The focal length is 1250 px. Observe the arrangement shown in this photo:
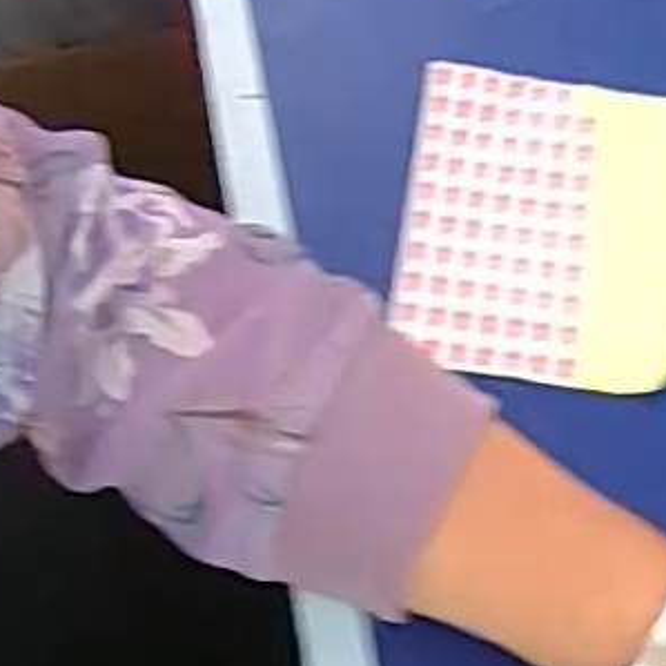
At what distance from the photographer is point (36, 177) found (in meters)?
0.351

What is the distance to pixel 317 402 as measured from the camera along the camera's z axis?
0.340 m

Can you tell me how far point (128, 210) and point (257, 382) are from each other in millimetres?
68

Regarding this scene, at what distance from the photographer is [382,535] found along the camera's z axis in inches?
13.58

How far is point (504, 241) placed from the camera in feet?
1.431

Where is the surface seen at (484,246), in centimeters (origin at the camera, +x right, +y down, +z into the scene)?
(5.3, -3.1, 43.5)

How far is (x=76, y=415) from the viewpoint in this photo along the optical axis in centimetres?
37.1

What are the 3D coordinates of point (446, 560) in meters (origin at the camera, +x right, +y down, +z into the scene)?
(0.031, 0.061, 0.341)

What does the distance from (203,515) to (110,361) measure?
0.052 meters

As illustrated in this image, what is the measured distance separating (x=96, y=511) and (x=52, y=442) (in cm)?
15.2

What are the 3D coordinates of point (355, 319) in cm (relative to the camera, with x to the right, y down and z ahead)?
(0.7, -0.4, 36.5)

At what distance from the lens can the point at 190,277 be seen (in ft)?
1.170

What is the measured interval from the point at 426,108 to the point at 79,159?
147mm

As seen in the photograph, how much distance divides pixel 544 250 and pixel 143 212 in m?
0.146

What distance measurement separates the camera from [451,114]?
453 millimetres

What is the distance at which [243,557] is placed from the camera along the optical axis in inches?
14.59

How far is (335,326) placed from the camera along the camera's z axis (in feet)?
1.177
